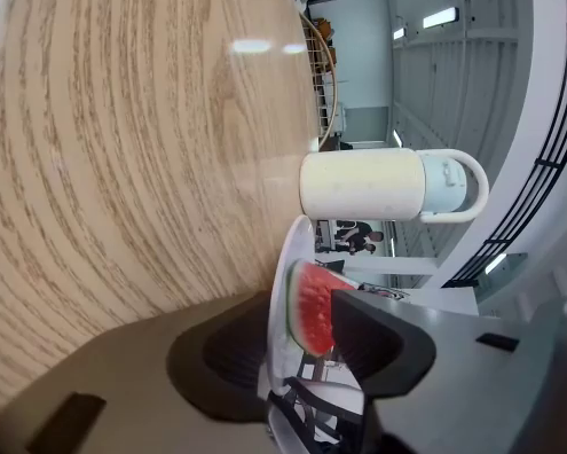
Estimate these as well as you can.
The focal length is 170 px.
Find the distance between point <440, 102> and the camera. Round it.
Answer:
about 6 feet
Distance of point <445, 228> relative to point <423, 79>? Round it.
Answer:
about 11 feet
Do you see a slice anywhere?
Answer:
yes
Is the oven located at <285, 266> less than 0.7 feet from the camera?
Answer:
oven not visible
